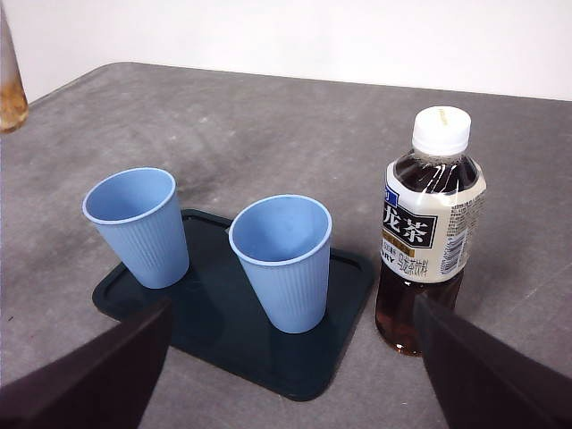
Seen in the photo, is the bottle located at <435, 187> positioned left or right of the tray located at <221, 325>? right
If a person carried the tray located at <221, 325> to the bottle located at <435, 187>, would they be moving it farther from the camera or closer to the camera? closer
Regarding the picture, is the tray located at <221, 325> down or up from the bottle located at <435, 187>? down
